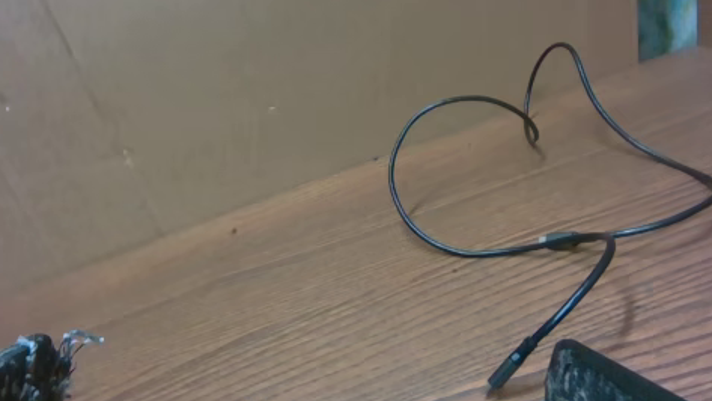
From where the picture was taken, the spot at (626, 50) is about 652 millimetres away.
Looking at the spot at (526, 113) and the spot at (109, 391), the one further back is the spot at (526, 113).
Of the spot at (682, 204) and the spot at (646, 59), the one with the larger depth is the spot at (646, 59).
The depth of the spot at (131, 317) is 482 millimetres.
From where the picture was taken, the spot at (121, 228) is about 616 millimetres away.
